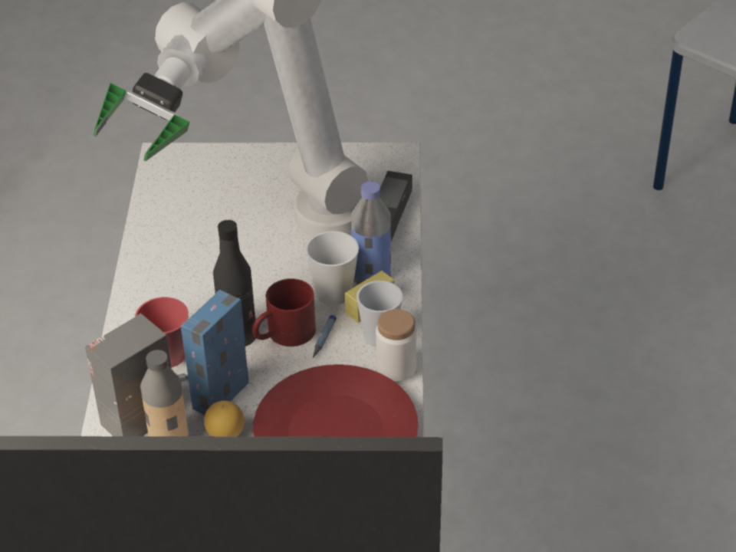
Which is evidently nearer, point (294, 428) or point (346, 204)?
point (294, 428)

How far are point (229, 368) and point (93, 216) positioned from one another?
68.51 inches

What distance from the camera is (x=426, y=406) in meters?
3.40

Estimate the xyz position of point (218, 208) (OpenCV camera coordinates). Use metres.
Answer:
(-0.265, -0.119, 2.656)

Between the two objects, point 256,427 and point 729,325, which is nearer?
point 256,427

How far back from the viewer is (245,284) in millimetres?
2317

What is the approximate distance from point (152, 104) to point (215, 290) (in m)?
0.30

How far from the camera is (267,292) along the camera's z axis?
237.9 centimetres

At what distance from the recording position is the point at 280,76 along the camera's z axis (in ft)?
7.78

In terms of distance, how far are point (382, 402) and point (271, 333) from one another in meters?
0.23

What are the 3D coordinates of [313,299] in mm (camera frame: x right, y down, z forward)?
(-85, 37, 2373)

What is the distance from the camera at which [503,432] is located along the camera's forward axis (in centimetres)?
333.6

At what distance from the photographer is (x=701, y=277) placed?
12.141ft

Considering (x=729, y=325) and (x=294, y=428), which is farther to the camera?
(x=729, y=325)

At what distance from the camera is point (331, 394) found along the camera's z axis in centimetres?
231.4

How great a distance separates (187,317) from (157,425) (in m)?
0.21

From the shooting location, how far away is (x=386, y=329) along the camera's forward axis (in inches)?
89.52
